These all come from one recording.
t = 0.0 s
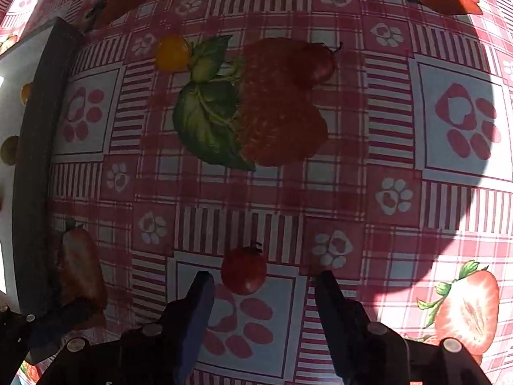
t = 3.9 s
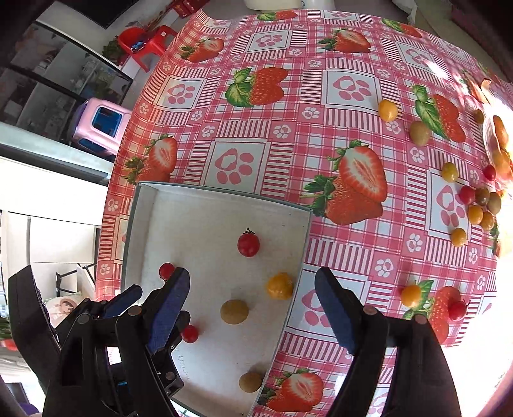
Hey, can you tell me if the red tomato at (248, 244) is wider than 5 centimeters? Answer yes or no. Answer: No.
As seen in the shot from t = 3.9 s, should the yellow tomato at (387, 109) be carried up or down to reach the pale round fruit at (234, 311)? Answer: Down.
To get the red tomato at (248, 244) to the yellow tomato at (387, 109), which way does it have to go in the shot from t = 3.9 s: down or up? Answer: Up.
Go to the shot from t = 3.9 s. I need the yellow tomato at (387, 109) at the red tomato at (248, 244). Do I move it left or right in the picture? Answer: Left.
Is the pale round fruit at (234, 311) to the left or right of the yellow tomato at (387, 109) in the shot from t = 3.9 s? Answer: Left.
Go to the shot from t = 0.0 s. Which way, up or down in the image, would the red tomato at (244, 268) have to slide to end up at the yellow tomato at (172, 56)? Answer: Up.
